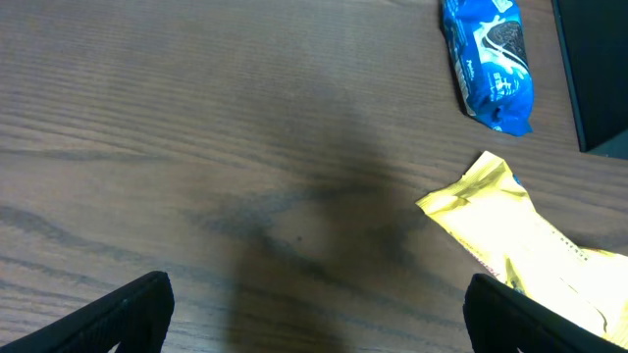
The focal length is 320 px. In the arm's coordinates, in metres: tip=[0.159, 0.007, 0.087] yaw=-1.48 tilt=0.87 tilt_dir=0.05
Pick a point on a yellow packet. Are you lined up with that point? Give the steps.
Yellow packet: at (567, 276)
Going straight down, the gripper lands at: (307, 303)
Gap right in the image ≈ 0.137 m
Gap up in the image ≈ 0.012 m
Image right, in the arm's axes = (cos(yaw), sin(yaw)) = (cos(-1.48), sin(-1.48)) = (0.091, -0.996)
Image up, in the arm's axes = (-sin(yaw), cos(yaw)) = (0.996, 0.091)
Move = gap right · image right + gap up · image up = 0.137 · (0.091, -0.996) + 0.012 · (0.996, 0.091) = (0.024, -0.135) m
Goal = tip + move = (0.159, 0.007) + (0.024, -0.135) = (0.183, -0.128) m
Length of the move = √(0.024² + (-0.135)²) = 0.137 m
Lined up (within 0.02 m)? 0.137 ≥ 0.02, so no
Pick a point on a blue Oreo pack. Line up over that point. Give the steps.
Blue Oreo pack: at (483, 21)
Going straight down, the gripper lands at: (307, 303)
Gap right in the image ≈ 0.127 m
Gap up in the image ≈ 0.194 m
Image right, in the arm's axes = (cos(yaw), sin(yaw)) = (cos(-1.48), sin(-1.48)) = (0.091, -0.996)
Image up, in the arm's axes = (-sin(yaw), cos(yaw)) = (0.996, 0.091)
Move = gap right · image right + gap up · image up = 0.127 · (0.091, -0.996) + 0.194 · (0.996, 0.091) = (0.205, -0.109) m
Goal = tip + move = (0.159, 0.007) + (0.205, -0.109) = (0.364, -0.102) m
Length of the move = √(0.205² + (-0.109)²) = 0.232 m
Lined up to begin with (within 0.02 m)? 0.232 ≥ 0.02, so no
